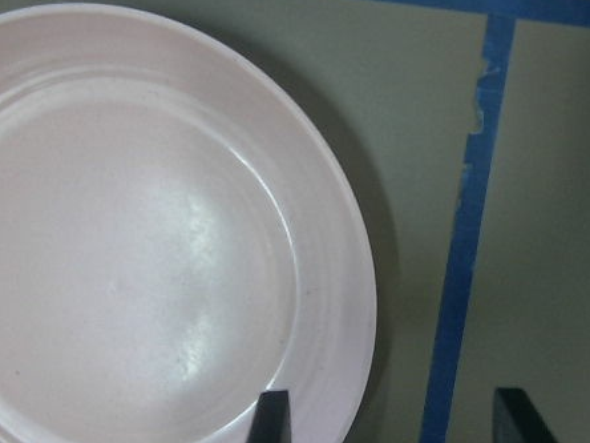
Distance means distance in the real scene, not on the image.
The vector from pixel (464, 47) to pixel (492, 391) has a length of 127 millimeters.
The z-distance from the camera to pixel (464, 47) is 211 millimeters.
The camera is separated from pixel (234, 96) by 220 millimeters.
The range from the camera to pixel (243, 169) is 230 millimeters.
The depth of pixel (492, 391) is 228 millimeters.
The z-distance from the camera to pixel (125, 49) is 219 millimeters.
